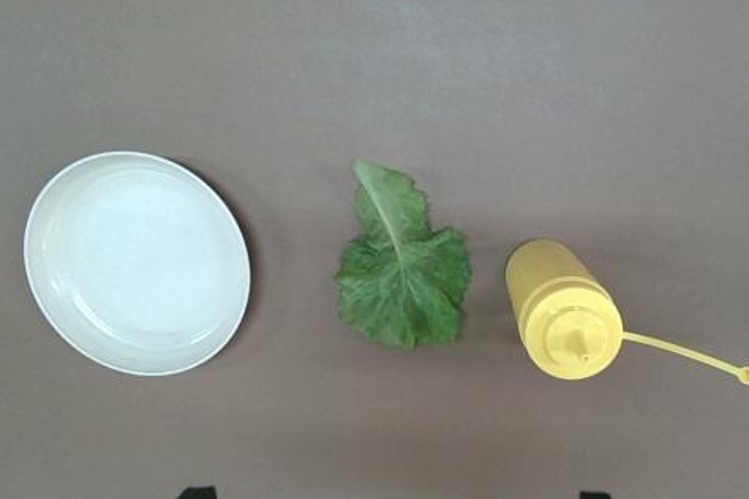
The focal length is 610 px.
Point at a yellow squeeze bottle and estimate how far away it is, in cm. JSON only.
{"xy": [563, 310], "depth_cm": 37.5}
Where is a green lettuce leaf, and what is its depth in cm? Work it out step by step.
Pixel: (402, 262)
Endpoints: (391, 346), (418, 189)
Span in the image = √((418 - 391)² + (346 - 189)²) = 159 px
Actual span ≈ 14.3 cm
Distance from the camera = focal length × actual span / span in the image = 610 × 14.3 / 159 = 54.9 cm
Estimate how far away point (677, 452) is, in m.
0.577
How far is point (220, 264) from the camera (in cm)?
54.5
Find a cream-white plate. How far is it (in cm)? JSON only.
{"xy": [135, 262], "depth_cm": 54.7}
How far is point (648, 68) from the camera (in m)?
0.495
